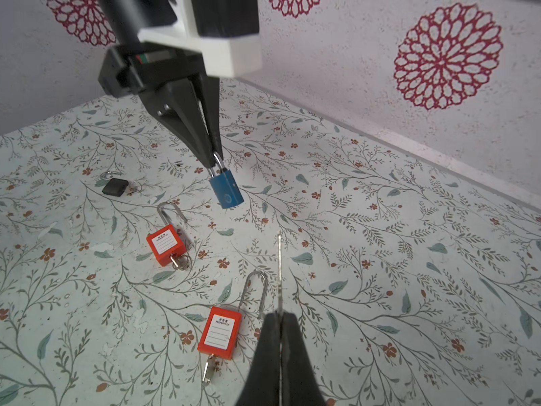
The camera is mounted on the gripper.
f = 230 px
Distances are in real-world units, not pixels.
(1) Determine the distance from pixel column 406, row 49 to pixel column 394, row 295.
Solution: 17.4 inches
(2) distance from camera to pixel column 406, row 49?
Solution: 17.2 inches
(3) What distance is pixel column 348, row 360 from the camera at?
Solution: 10.9 inches
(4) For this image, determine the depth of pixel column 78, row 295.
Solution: 12.5 inches
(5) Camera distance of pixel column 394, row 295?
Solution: 12.6 inches
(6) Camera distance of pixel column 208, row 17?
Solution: 5.0 inches
